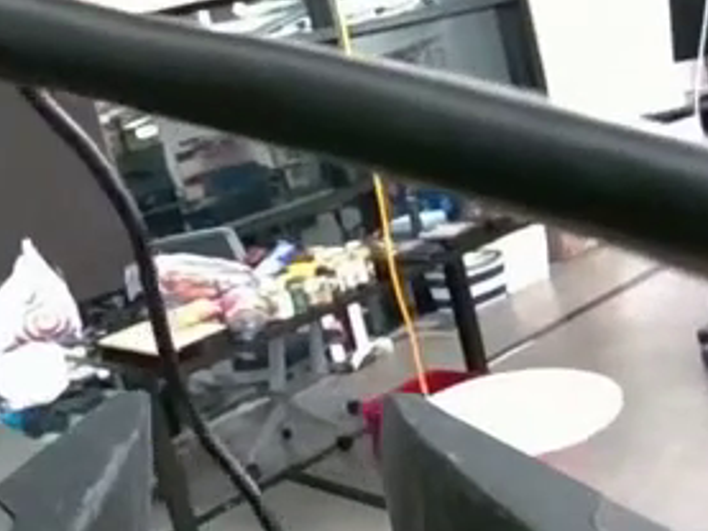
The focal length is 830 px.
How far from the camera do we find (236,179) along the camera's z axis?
13.266ft

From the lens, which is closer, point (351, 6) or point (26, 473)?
point (26, 473)

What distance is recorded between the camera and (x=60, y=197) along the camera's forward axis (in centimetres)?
325.2

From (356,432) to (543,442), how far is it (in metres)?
1.997

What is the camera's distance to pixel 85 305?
10.802 ft

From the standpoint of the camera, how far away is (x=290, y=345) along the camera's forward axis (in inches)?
133.83

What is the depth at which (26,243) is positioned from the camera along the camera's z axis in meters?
3.072

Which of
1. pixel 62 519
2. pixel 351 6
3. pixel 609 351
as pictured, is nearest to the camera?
pixel 62 519

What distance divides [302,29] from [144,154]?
3.483 ft

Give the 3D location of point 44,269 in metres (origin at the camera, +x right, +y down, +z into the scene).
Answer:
(-1.191, 0.014, 3.031)

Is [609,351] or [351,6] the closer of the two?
[609,351]

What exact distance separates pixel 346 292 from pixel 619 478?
103.1cm

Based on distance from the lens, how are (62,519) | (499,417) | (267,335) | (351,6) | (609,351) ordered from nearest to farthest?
(62,519)
(499,417)
(267,335)
(609,351)
(351,6)

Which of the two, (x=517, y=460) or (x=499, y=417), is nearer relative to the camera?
(x=517, y=460)

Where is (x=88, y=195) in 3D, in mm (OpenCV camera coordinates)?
(-1111, -295, 3325)

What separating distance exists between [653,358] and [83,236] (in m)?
2.373

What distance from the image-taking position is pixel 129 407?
9.4 cm

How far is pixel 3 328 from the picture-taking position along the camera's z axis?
2.840 m

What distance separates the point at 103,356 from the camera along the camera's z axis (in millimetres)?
2345

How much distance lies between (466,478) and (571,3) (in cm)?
531.6

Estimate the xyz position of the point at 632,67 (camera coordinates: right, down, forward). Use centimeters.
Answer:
(147.1, -107.6, 488.3)

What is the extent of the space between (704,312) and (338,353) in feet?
5.296

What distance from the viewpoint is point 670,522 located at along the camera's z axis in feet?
7.917
